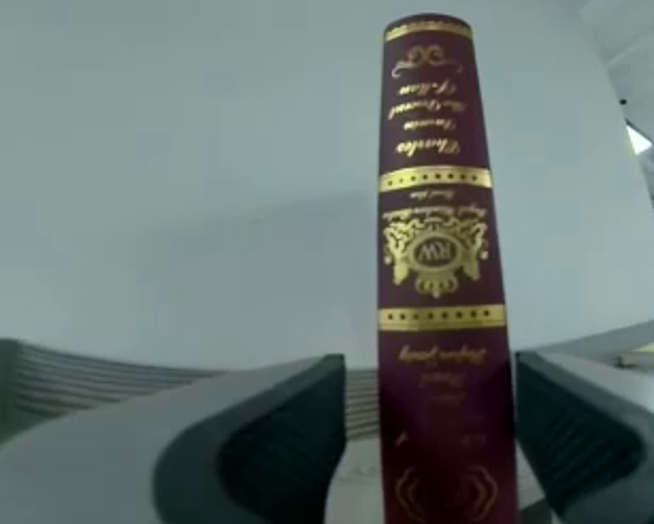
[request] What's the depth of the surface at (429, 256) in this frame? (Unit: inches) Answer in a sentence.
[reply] The camera is 4.1 inches from the surface at (429, 256).
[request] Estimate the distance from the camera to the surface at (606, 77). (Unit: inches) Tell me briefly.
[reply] Estimated at 20.6 inches.
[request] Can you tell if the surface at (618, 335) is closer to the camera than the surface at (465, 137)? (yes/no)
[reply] No.
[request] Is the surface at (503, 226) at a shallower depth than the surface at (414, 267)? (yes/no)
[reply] No.
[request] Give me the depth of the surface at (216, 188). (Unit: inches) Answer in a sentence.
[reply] The surface at (216, 188) sits about 10.2 inches away.
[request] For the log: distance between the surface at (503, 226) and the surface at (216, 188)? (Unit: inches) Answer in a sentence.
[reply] That's roughly 11.6 inches.
